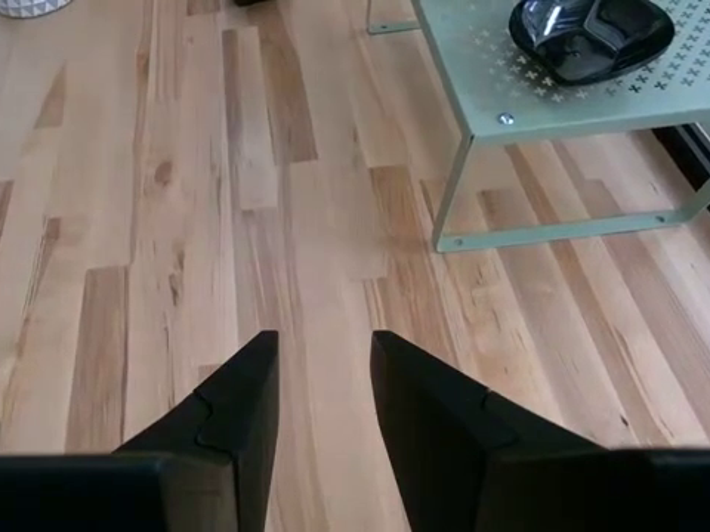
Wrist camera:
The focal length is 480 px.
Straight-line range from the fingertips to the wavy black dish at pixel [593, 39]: 29.5 centimeters.
